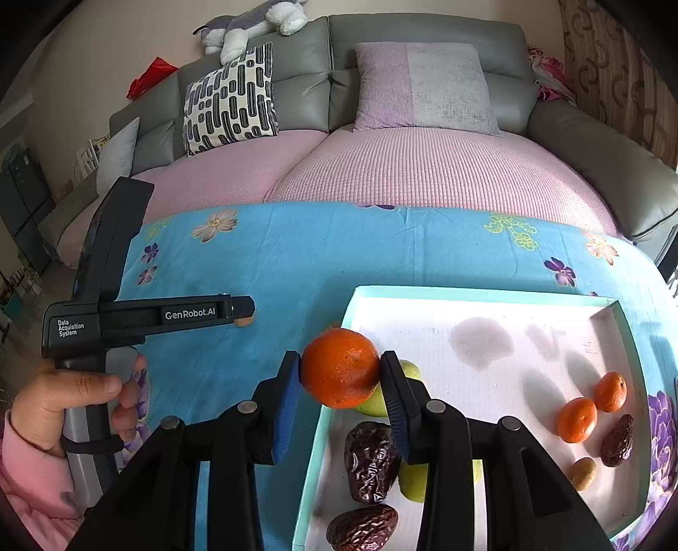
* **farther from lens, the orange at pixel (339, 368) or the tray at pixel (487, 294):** The tray
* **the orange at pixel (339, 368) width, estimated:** 0.037 meters
